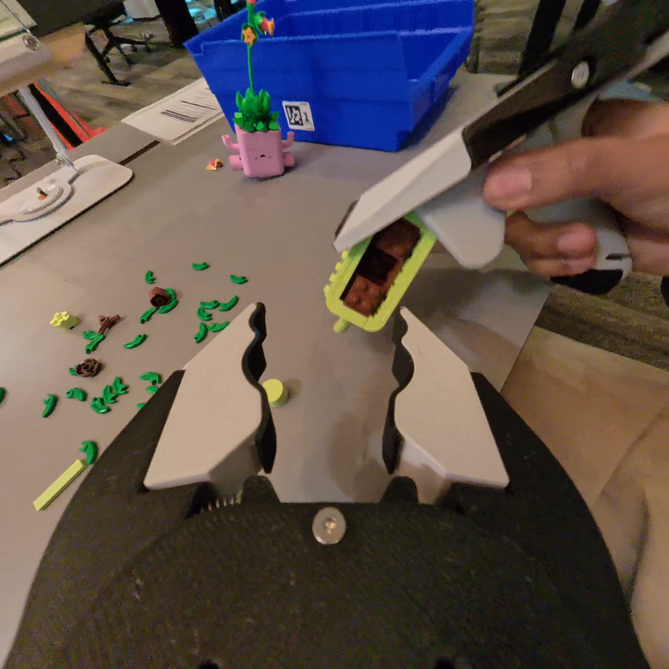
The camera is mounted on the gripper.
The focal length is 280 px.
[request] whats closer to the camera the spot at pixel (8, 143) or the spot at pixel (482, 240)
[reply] The spot at pixel (482, 240) is closer to the camera.
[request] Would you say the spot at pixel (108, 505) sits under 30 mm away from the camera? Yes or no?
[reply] no
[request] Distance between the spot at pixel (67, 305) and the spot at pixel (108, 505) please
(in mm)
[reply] About 323 mm apart.
